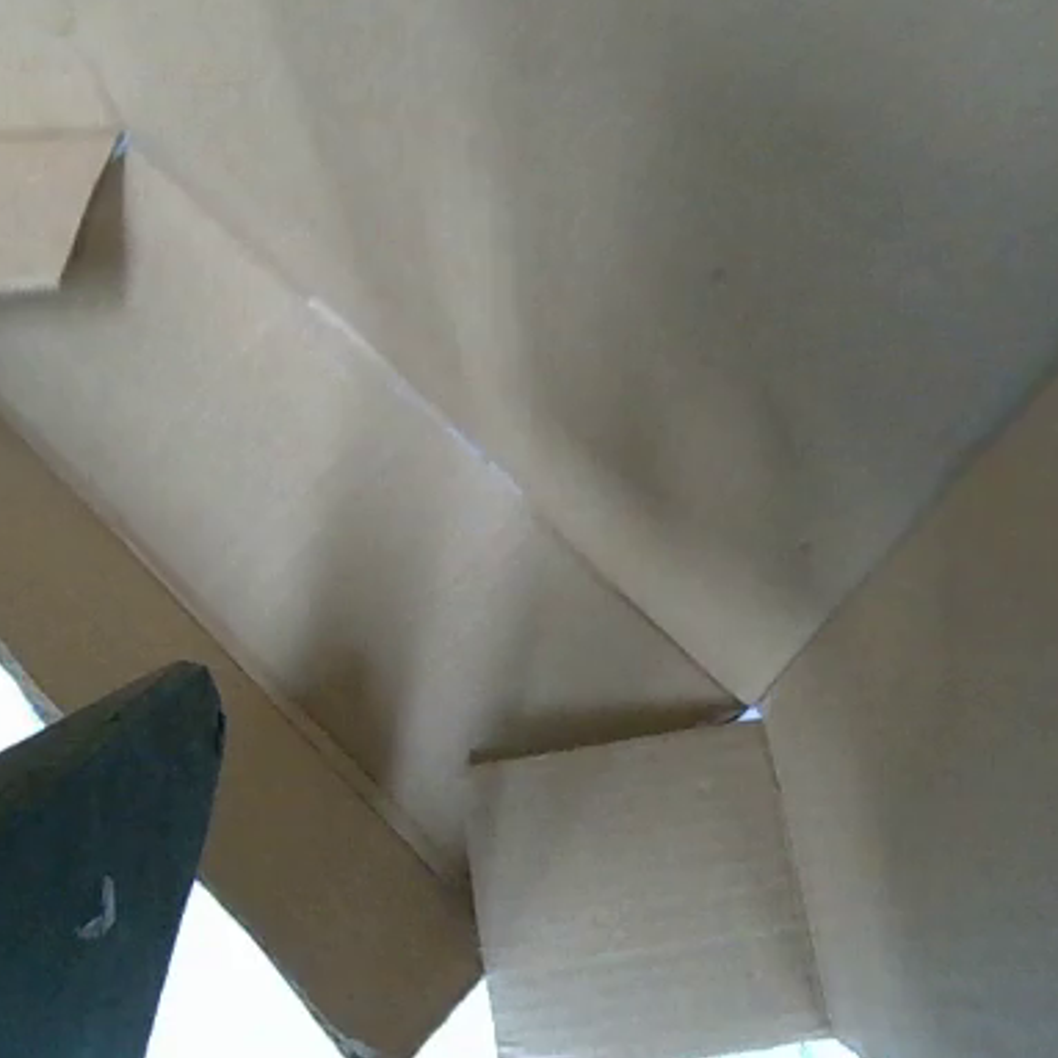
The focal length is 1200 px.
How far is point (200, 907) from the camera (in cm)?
24.3
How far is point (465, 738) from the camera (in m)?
0.224
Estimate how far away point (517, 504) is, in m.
0.240
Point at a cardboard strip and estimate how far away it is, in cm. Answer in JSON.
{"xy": [645, 943], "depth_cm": 18.7}
